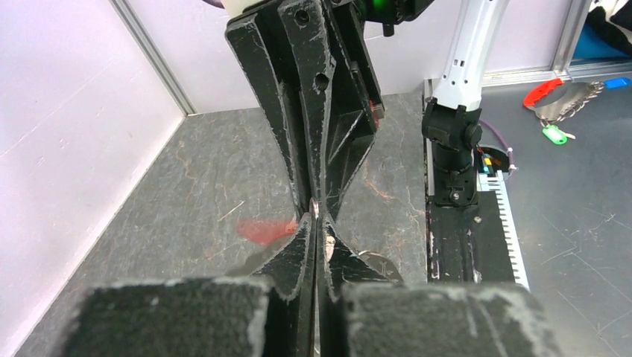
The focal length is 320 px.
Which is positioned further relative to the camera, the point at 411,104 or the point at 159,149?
the point at 159,149

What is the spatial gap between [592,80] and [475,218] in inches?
17.67

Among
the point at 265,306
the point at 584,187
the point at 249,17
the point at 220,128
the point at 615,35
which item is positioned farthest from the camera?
the point at 220,128

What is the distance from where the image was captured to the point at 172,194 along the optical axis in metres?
0.76

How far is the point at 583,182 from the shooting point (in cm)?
52.7

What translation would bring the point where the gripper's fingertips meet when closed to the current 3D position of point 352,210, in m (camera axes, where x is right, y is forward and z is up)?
(0.060, 0.455, -0.039)

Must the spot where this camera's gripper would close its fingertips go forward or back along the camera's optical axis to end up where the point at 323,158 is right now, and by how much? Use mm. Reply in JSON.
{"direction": "forward", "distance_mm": 27}

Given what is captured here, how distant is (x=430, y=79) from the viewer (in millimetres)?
818

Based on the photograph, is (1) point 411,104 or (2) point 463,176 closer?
(2) point 463,176

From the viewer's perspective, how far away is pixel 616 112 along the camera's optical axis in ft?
2.00

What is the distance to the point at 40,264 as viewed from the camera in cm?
63.4

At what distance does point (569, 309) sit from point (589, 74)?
55.4cm

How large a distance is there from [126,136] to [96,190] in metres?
0.16

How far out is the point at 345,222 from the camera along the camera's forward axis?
591mm

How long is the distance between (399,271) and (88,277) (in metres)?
0.61

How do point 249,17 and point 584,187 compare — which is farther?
point 584,187

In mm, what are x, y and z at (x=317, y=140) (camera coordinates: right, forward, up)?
(-2, 173, 21)

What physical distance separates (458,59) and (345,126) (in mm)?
349

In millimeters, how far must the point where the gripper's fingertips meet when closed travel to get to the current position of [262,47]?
97

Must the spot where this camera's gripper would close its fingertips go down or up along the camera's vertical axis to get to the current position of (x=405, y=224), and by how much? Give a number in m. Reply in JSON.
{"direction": "down", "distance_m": 0.059}

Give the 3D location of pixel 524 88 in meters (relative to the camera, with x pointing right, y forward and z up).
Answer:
(0.459, 0.721, 0.207)

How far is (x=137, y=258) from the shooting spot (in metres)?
0.65

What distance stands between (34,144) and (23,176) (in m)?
0.07

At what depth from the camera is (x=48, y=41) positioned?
66.1cm

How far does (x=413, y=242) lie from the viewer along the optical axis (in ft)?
1.74

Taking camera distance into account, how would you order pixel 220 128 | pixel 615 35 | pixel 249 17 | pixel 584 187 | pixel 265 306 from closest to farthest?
pixel 265 306, pixel 249 17, pixel 584 187, pixel 615 35, pixel 220 128

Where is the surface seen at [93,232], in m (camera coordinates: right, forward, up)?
(-0.518, 0.726, -0.121)
